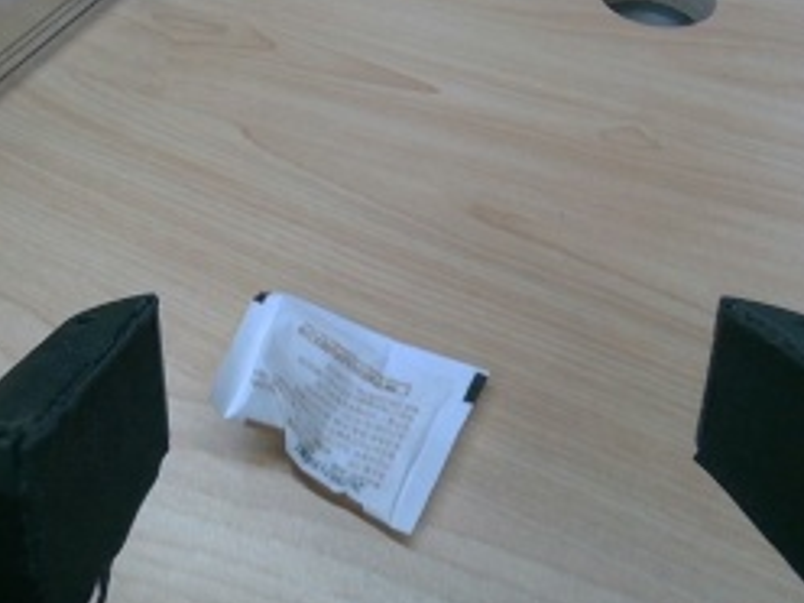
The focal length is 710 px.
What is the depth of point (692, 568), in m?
0.165
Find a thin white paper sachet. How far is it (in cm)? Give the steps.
Position in the image: (364, 397)
Edges: (232, 349), (445, 452)
Span in the image = √((445 − 232)² + (452 − 349)²) = 237 px
Real span ≈ 6.1 cm
Depth = focal length × real span ÷ span in the image = 710 × 6.1 ÷ 237 = 18.3 cm
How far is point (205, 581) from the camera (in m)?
0.165
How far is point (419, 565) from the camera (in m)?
0.167
